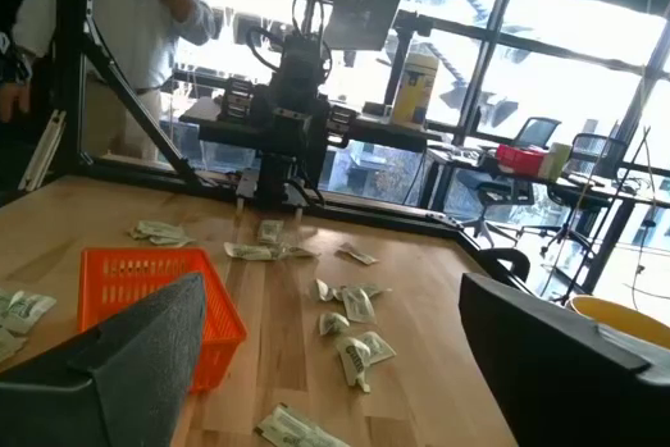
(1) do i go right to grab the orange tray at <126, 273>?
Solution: No
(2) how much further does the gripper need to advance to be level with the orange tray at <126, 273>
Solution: ~9.9 in
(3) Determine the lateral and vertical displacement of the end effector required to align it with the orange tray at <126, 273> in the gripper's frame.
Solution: Left by 6.8 in and down by 5.1 in
